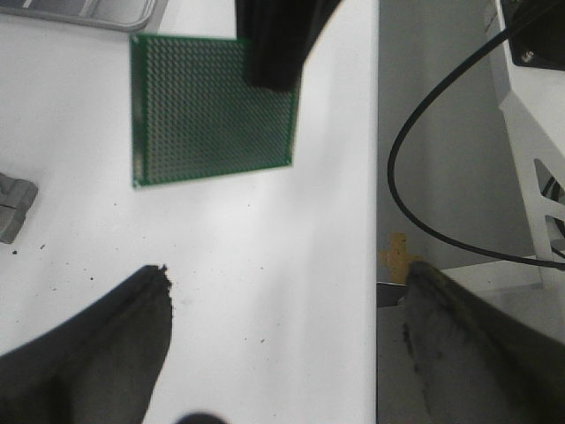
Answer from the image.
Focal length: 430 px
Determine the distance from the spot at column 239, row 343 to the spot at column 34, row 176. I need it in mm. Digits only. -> 168
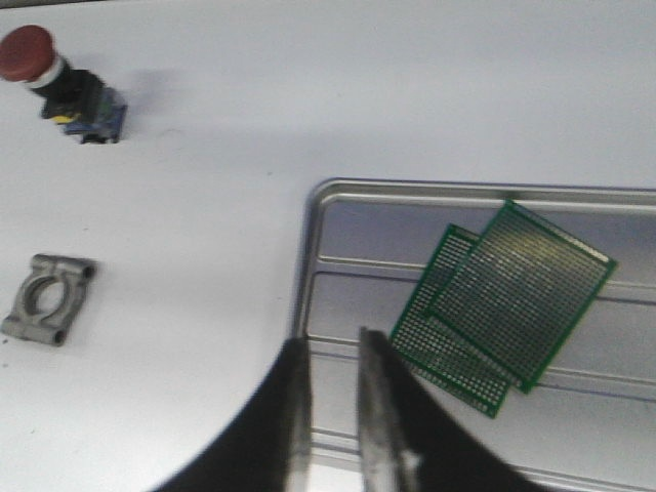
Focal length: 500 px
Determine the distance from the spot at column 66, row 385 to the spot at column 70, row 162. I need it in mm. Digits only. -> 153
